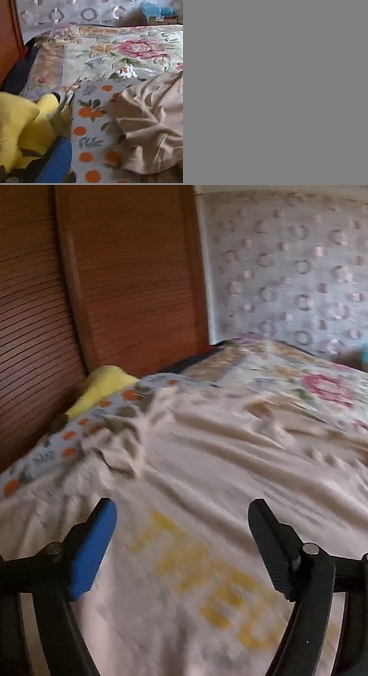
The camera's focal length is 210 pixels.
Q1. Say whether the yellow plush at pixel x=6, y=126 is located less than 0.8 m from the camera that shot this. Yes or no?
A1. Yes

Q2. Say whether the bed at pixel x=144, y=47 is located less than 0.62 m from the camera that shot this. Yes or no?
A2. No

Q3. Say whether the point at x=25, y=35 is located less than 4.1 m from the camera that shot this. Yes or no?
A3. Yes

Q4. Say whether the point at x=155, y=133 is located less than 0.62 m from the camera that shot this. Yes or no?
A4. Yes

